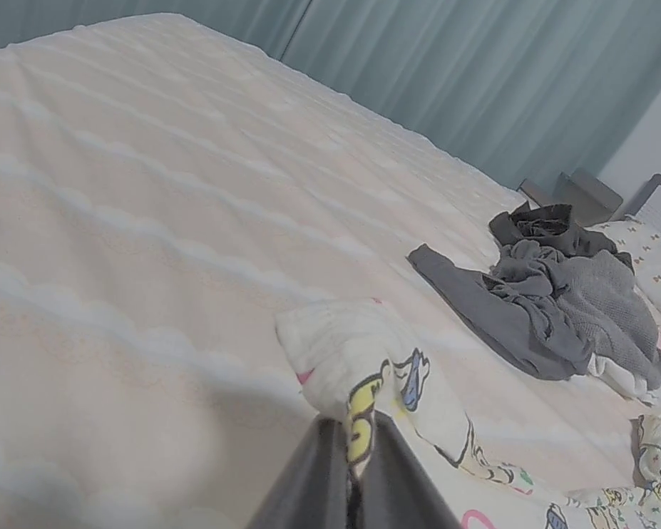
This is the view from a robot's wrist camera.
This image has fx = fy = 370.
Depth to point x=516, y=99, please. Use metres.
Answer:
1.320
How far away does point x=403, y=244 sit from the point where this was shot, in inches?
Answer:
14.9
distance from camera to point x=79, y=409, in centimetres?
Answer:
12.3
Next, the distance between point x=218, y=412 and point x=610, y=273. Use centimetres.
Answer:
48.9
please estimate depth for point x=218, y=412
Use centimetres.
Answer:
15.5
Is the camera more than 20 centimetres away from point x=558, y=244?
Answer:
Yes.
